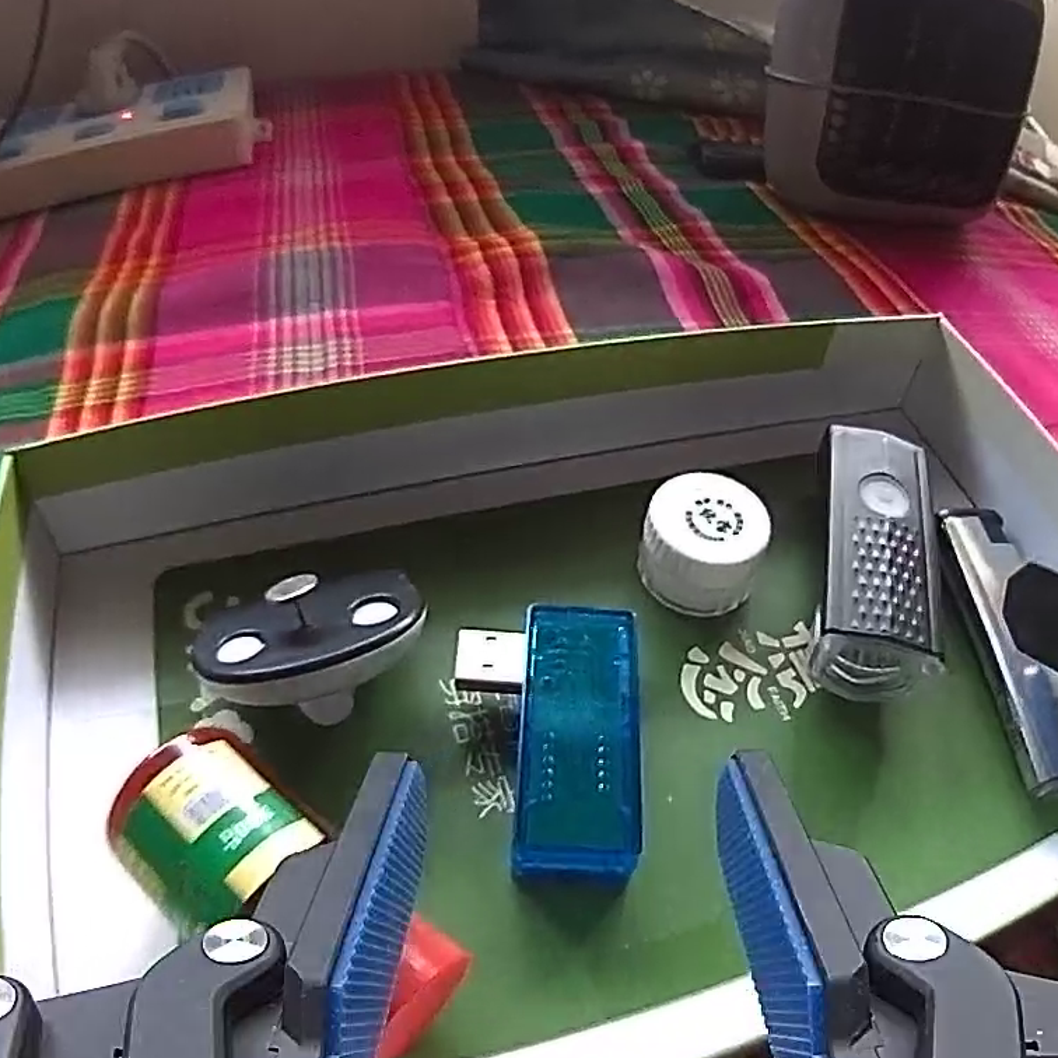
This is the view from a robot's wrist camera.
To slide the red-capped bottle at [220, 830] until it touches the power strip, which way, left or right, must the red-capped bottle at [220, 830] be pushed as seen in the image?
left
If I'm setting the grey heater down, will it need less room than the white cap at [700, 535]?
no
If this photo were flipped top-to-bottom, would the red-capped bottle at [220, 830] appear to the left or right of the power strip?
right
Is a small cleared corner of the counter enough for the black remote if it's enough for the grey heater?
yes
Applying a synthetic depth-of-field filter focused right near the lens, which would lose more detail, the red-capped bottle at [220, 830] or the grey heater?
the grey heater
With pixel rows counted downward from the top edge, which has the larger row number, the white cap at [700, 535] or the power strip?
the white cap
